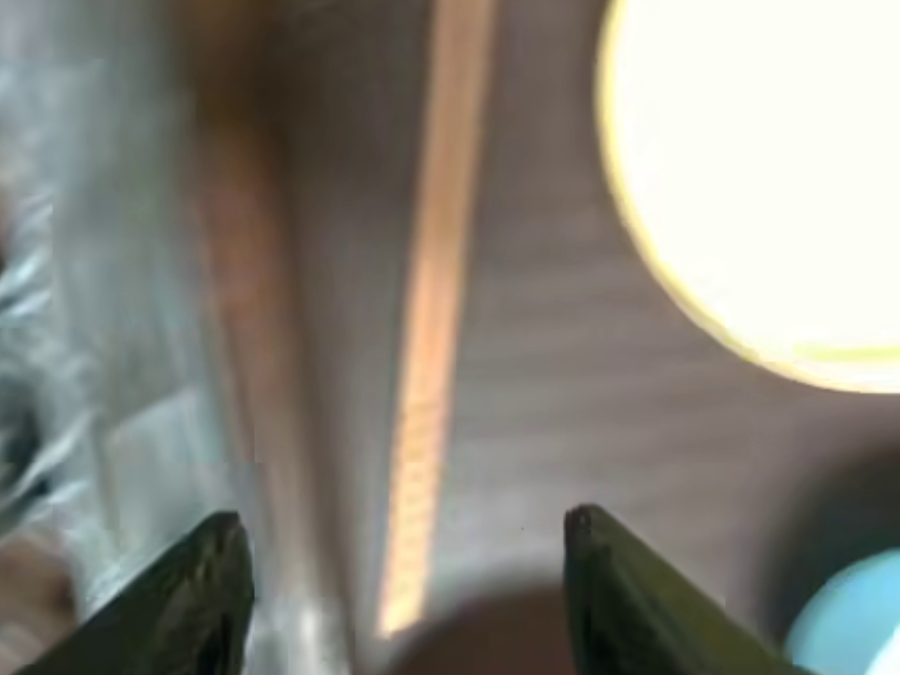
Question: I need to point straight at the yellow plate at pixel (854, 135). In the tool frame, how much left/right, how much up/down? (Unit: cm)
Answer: 16.2 centimeters to the right, 2.1 centimeters up.

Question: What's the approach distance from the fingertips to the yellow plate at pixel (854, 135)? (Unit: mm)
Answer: 170 millimeters.

